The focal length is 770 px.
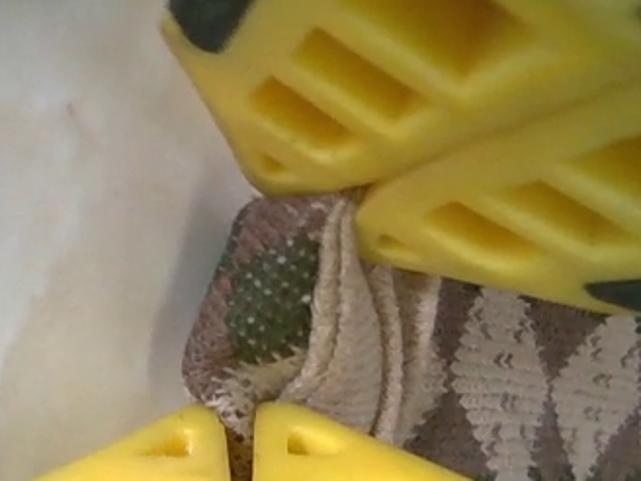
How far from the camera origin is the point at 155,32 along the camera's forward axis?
0.292 feet

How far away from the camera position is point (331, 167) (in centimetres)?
7.3

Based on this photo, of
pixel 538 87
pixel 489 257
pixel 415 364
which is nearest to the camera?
pixel 538 87

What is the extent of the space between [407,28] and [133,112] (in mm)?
49

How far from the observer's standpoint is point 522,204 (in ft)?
0.213

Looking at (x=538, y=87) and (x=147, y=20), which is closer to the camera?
(x=538, y=87)

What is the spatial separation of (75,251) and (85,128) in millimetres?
14

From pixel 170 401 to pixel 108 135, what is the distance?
35mm

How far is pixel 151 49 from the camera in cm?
8.9

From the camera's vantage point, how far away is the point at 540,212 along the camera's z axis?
0.214ft

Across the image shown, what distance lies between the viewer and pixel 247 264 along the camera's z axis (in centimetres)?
8.9

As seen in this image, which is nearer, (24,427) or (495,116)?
(495,116)

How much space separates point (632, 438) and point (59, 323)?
10.7cm

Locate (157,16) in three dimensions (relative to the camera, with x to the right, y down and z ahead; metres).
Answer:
(-0.019, -0.027, 0.089)

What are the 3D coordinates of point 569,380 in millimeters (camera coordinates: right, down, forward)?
(40, 22, 133)

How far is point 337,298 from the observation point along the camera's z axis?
3.43 inches

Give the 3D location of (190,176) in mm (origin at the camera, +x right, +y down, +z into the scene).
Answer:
(-16, -8, 95)

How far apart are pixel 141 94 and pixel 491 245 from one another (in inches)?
1.71

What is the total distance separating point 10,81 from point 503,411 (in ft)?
0.285

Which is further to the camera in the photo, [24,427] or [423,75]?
[24,427]

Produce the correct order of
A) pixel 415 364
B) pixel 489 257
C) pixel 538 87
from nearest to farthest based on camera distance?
pixel 538 87, pixel 489 257, pixel 415 364

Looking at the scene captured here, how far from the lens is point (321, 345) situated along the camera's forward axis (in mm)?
88

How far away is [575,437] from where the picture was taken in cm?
13.7
